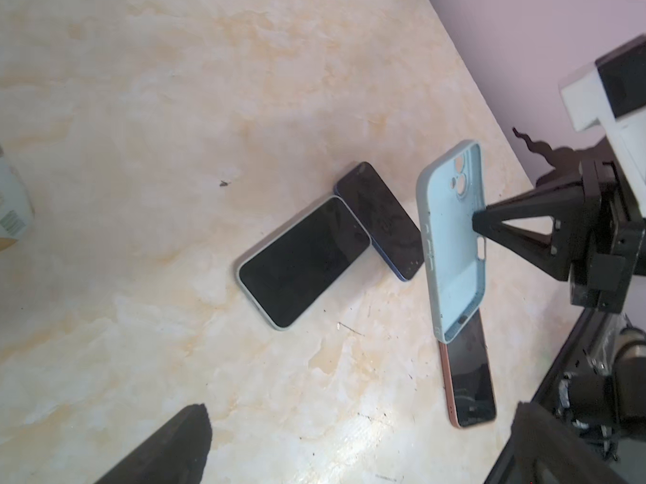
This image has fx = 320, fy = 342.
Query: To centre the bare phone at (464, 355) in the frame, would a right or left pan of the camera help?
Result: Right
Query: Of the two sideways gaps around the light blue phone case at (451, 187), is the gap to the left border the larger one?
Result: Yes
